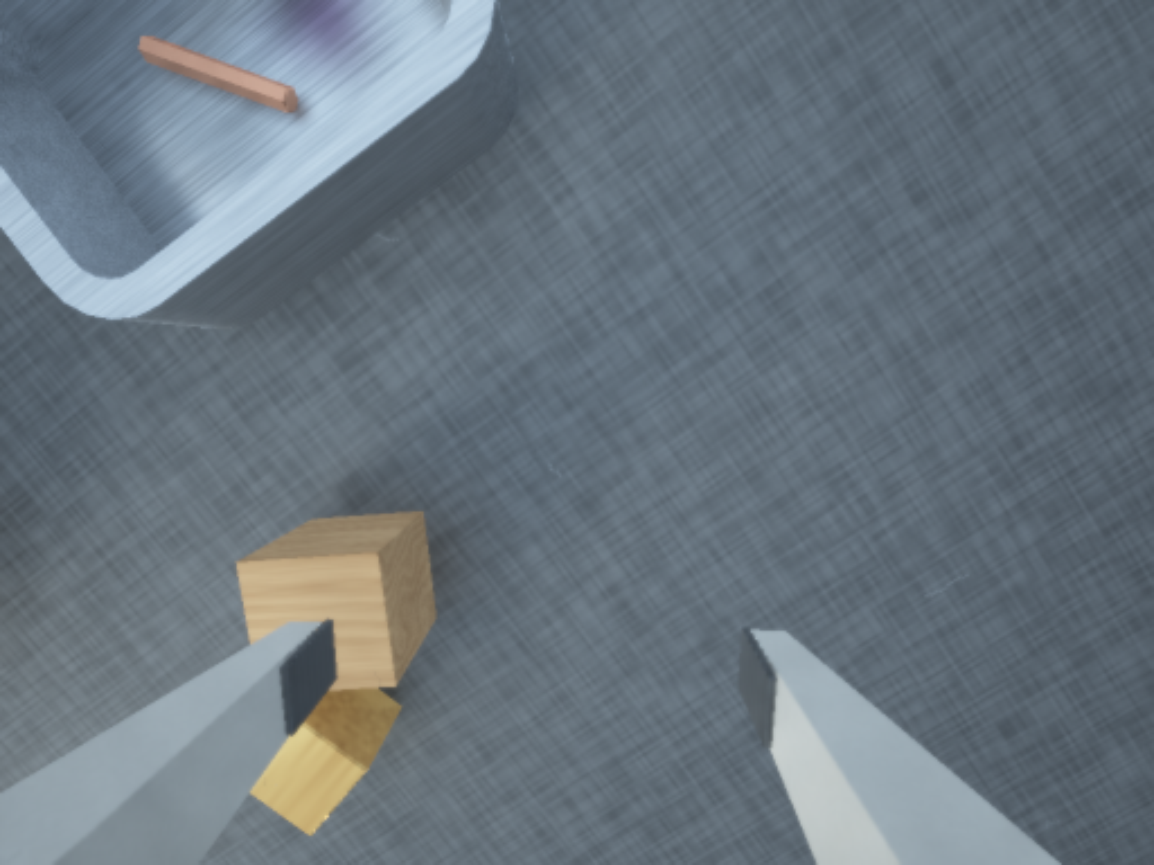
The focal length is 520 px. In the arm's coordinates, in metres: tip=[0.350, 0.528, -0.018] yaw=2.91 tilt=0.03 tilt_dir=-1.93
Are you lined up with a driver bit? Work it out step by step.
Driver bit: pixel (217, 73)
Spot straight below the gripper: (550, 569)
Error right in the picture ≈ -0.073 m
Error up in the picture ≈ 0.118 m
Picture right, in the arm's axes = (cos(yaw), sin(yaw)) = (cos(2.91), sin(2.91)) = (-0.973, 0.230)
Picture up, in the arm's axes = (-sin(yaw), cos(yaw)) = (-0.230, -0.973)
Move = error right × picture right + error up × picture up = -0.073 × (-0.973, 0.230) + 0.118 × (-0.230, -0.973) = (0.044, -0.132) m
New position = tip + move = (0.350, 0.528) + (0.044, -0.132) = (0.394, 0.396) m
Length of the move = √(0.044² + (-0.132)²) = 0.139 m
Lined up (within 0.02 m)? 0.139 ≥ 0.02, so no
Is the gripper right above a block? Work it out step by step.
Block: pixel (348, 589)
Spot straight below the gripper: (550, 569)
Error right in the picture ≈ -0.040 m
Error up in the picture ≈ 0.007 m, ignoring height (the point only appears below the landing spot because of the viewpoint)
Picture right, in the arm's axes = (cos(yaw), sin(yaw)) = (cos(2.91), sin(2.91)) = (-0.973, 0.230)
Picture up, in the arm's axes = (-sin(yaw), cos(yaw)) = (-0.230, -0.973)
Move = error right × picture right + error up × picture up = -0.040 × (-0.973, 0.230) + 0.007 × (-0.230, -0.973) = (0.037, -0.016) m
New position = tip + move = (0.350, 0.528) + (0.037, -0.016) = (0.387, 0.512) m
Length of the move = √(0.037² + (-0.016)²) = 0.040 m
Lined up (within 0.02 m)? 0.040 ≥ 0.02, so no
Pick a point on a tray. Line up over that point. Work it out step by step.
Tray: pixel (190, 143)
Spot straight below the gripper: (550, 569)
Error right in the picture ≈ -0.084 m
Error up in the picture ≈ 0.105 m
Picture right, in the arm's axes = (cos(yaw), sin(yaw)) = (cos(2.91), sin(2.91)) = (-0.973, 0.230)
Picture up, in the arm's axes = (-sin(yaw), cos(yaw)) = (-0.230, -0.973)
Move = error right × picture right + error up × picture up = -0.084 × (-0.973, 0.230) + 0.105 × (-0.230, -0.973) = (0.058, -0.121) m
New position = tip + move = (0.350, 0.528) + (0.058, -0.121) = (0.408, 0.407) m
Length of the move = √(0.058² + (-0.121)²) = 0.134 m
Lined up before the move (within 0.02 m)? 0.134 ≥ 0.02, so no
